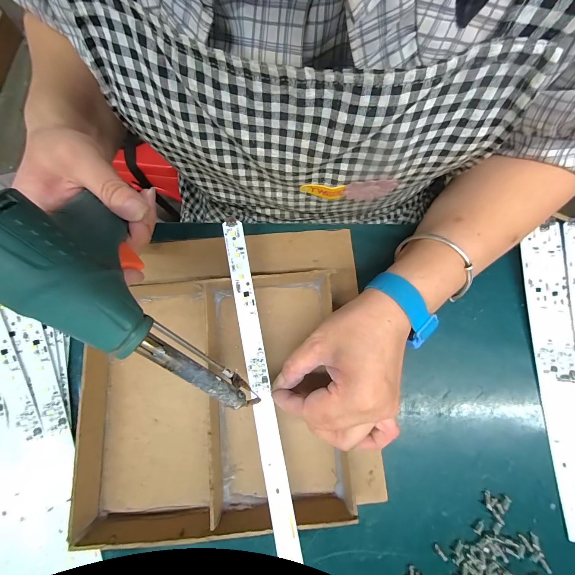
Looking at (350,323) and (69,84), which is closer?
(350,323)

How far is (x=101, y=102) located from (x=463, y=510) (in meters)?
0.496

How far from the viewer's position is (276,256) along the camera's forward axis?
294 mm

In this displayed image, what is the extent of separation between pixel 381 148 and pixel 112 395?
0.307m

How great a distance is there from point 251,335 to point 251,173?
135 mm

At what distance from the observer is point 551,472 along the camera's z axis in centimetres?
25.1

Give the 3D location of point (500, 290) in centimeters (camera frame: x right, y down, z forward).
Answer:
(21.5, 0.3, 27.6)

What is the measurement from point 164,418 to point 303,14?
306 millimetres

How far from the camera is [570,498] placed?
0.801ft

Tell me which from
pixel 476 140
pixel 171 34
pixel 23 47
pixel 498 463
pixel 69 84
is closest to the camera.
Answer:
pixel 171 34

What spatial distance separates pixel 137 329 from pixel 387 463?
0.804ft

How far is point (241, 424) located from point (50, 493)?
0.566ft

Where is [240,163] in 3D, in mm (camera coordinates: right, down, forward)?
(-36, -95, 209)

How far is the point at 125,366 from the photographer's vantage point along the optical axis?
0.874ft

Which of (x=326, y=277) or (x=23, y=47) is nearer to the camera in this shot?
(x=326, y=277)

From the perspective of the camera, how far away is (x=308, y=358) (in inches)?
8.27

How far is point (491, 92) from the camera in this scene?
142mm

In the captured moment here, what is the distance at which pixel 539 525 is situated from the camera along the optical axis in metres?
0.241

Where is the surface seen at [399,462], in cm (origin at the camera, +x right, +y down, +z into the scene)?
(10.4, 16.2, 25.3)

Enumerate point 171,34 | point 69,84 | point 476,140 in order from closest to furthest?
point 171,34 → point 476,140 → point 69,84

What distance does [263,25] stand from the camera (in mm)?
134

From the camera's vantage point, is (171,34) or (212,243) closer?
(171,34)

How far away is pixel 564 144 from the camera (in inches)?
7.94
